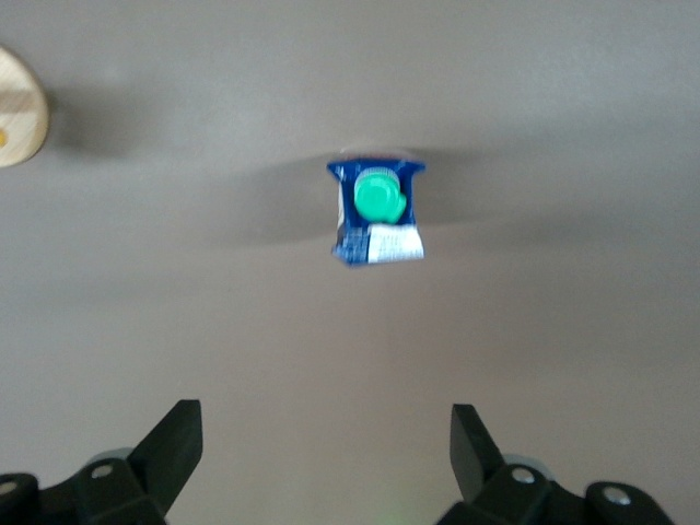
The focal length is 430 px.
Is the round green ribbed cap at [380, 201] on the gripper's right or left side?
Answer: The answer is right.
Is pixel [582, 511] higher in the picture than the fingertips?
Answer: No.
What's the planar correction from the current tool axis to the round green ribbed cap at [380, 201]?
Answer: Move 0.028 m to the right and 0.095 m up.
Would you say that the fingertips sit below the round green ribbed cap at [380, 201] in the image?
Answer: Yes.
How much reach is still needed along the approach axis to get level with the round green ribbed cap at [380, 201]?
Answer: 0.127 m in the pointing direction.
